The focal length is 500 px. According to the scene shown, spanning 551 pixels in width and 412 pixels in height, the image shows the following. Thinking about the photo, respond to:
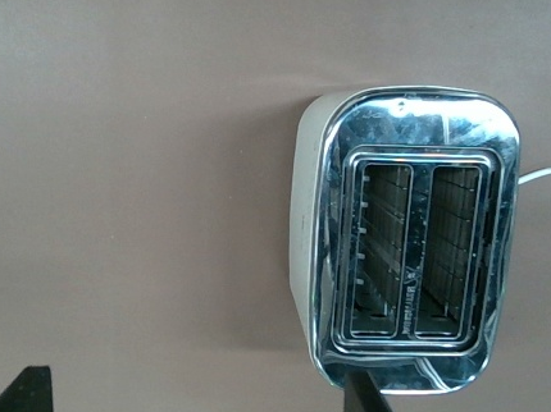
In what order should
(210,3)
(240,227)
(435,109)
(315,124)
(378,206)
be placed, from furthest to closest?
(240,227), (210,3), (378,206), (315,124), (435,109)

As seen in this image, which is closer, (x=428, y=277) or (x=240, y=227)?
(x=428, y=277)

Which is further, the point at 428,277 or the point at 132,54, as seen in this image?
the point at 132,54

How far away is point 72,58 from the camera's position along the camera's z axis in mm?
504

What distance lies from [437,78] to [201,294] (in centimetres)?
35.3

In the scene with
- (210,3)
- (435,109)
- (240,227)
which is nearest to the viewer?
(435,109)

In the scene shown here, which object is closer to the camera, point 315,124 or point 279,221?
point 315,124

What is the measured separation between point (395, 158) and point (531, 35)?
11.34 inches

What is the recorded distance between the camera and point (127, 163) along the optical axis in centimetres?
53.2

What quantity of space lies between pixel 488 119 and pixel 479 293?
13.6 centimetres

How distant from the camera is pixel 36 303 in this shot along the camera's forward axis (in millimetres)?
557

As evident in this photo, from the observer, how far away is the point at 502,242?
0.40 meters

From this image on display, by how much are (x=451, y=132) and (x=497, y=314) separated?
0.503 feet

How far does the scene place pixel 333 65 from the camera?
53.0 centimetres

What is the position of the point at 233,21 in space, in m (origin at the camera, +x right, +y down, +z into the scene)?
(-0.044, -0.193, 0.512)

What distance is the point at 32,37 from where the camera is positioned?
49.7cm

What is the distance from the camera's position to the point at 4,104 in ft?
1.67

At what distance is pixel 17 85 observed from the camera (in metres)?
0.51

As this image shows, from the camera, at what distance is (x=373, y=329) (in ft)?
1.34

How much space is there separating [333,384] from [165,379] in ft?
0.86

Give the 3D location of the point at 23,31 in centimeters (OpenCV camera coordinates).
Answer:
(-26.3, -18.3, 49.5)

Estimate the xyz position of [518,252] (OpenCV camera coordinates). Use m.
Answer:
(0.278, 0.054, 0.592)

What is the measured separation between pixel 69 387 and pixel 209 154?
33.2 centimetres
